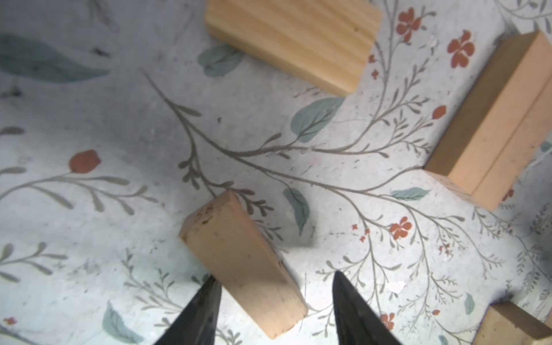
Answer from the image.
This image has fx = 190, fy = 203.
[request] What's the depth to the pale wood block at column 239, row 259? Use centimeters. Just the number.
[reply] 8.5
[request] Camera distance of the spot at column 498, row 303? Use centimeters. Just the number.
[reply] 17.4
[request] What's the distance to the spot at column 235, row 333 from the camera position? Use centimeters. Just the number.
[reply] 11.4
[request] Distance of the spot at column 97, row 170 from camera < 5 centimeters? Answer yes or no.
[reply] No
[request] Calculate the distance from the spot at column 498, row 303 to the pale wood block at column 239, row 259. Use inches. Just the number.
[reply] 9.7
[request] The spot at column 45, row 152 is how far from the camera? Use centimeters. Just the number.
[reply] 7.2
